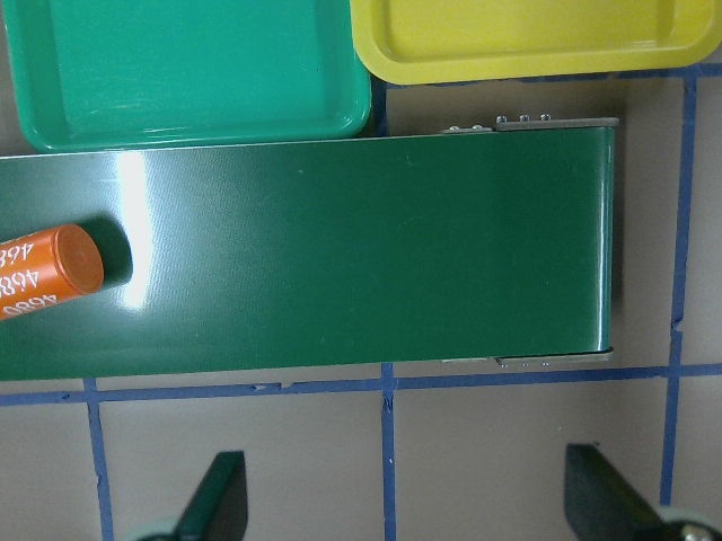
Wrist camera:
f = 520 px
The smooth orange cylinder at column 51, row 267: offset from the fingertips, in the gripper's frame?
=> 20.0 cm left; 4.2 cm up; 16.1 cm forward
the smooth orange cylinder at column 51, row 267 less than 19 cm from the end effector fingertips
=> No
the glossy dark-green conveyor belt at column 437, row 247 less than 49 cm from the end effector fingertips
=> Yes
